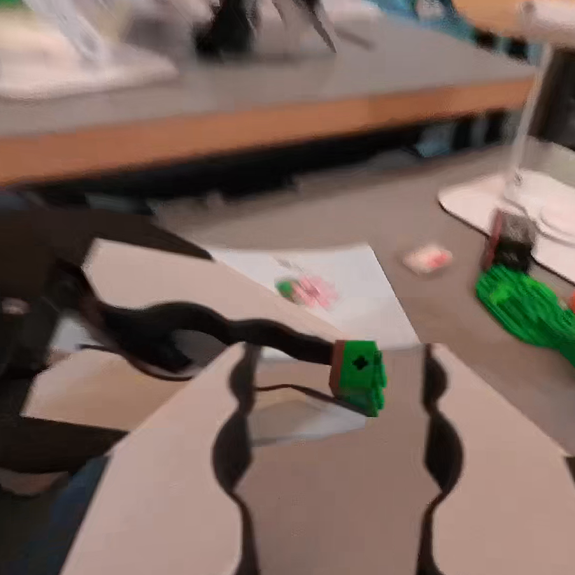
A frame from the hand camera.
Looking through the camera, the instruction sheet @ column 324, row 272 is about 420 millimeters away.
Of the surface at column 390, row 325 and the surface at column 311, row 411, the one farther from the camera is the surface at column 390, row 325.
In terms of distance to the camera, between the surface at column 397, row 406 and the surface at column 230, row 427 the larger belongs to the surface at column 397, row 406.
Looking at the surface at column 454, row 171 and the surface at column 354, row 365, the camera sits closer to the surface at column 354, row 365.
